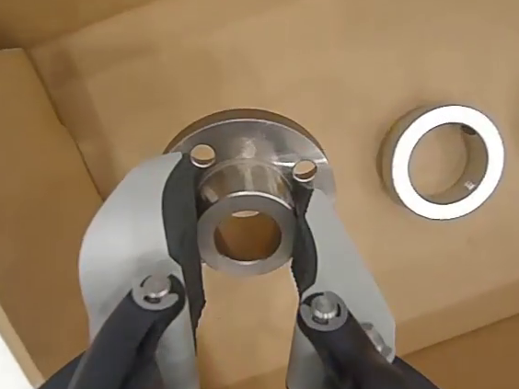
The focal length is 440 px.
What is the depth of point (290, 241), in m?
0.127
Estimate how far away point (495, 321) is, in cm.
22.2
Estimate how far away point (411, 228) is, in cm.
20.8
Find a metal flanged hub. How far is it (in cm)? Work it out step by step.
Pixel: (253, 159)
Endpoints: (233, 109), (282, 264)
Size in pixels = sqrt((282 - 233)^2 + (264 - 109)^2) = 163 px
Actual size ≈ 4.7 cm
Depth = focal length * actual size / size in pixels = 440 * 4.7 / 163 = 12.7 cm
